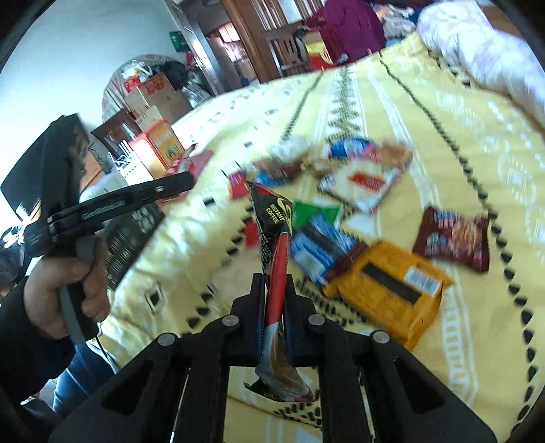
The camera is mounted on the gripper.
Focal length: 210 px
What's the camera depth reading for pixel (274, 299)? Round it.
4 inches
What's the camera depth reading for pixel (267, 379)? Round it.
3 inches
What's the camera depth reading for pixel (123, 97)? Round it.
52 inches
